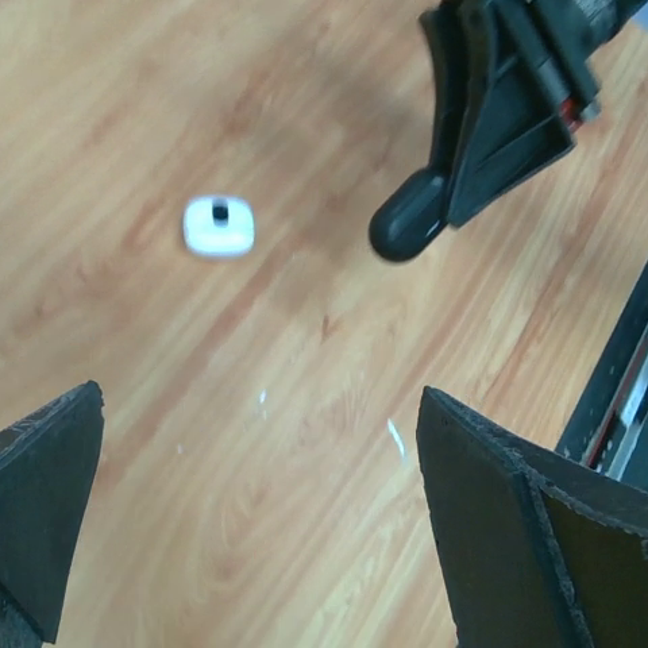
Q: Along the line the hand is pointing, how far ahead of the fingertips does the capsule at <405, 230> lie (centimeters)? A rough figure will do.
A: around 18 centimeters
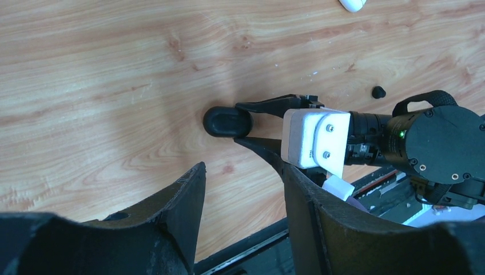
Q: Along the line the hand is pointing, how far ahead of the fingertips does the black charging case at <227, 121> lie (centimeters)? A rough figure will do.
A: around 13 centimeters
